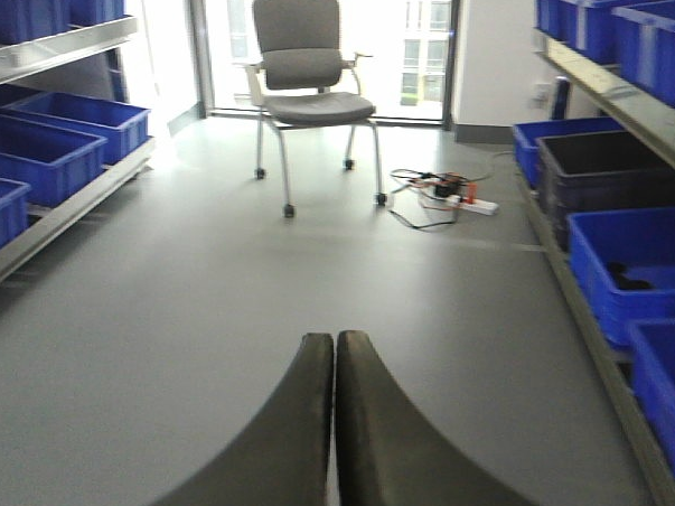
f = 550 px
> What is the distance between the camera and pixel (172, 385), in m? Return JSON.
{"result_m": 1.50}
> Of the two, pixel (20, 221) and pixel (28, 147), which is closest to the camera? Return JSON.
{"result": "pixel (20, 221)"}
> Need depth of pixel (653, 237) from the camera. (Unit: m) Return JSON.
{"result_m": 1.54}
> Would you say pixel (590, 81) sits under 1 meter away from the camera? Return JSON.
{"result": false}
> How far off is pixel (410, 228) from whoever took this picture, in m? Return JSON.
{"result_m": 2.33}
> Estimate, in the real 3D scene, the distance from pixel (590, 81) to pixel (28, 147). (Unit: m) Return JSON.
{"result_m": 2.07}
